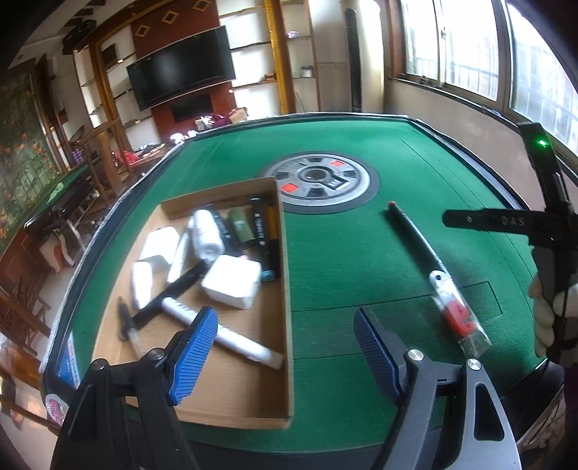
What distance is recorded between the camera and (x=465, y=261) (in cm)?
21.4

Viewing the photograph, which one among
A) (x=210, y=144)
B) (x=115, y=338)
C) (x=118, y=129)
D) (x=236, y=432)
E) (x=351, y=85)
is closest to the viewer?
(x=236, y=432)

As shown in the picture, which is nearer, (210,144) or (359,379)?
(359,379)

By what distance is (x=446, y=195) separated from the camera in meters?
0.31

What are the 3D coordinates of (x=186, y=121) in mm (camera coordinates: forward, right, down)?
(2135, -1168, -1527)

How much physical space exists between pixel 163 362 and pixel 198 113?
2761mm

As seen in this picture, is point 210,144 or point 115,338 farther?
point 210,144

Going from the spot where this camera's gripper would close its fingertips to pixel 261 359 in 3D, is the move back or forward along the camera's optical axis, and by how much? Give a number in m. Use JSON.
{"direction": "forward", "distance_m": 0.037}

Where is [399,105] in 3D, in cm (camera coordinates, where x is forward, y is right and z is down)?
(154.5, 106.3, -135.3)

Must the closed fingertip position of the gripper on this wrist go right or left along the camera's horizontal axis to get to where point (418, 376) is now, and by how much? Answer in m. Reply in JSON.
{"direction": "right", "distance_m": 0.045}

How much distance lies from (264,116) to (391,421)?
2.68 metres

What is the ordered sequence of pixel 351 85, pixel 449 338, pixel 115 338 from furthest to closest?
1. pixel 351 85
2. pixel 115 338
3. pixel 449 338

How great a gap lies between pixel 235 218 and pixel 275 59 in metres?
2.34

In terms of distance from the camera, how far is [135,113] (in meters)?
1.92

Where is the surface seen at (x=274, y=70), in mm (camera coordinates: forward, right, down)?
(1795, -116, -1907)

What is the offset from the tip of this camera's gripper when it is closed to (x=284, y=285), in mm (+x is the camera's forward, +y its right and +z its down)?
(62, 0, -4)

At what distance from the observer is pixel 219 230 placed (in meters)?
0.28

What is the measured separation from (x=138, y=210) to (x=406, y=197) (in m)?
0.52

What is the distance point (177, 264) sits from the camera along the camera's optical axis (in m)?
0.26

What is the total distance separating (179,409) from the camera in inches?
5.67

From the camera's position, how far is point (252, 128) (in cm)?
67.7

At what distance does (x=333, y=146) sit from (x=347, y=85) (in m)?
2.01

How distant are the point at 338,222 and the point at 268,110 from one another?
242.2 centimetres

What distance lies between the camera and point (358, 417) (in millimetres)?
133

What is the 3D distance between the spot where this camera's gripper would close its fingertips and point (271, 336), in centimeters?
7.7

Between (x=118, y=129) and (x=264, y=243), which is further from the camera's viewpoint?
(x=118, y=129)

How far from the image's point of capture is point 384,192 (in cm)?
32.7
